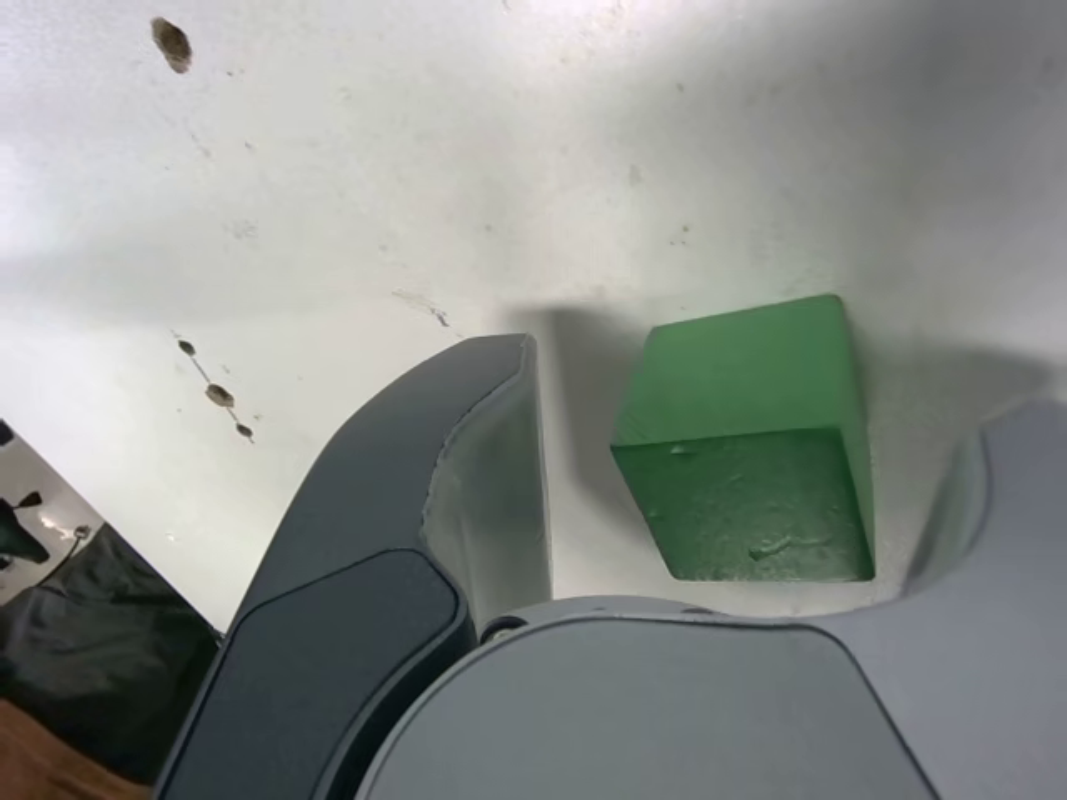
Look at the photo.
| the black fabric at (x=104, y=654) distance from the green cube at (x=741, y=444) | 31 inches |
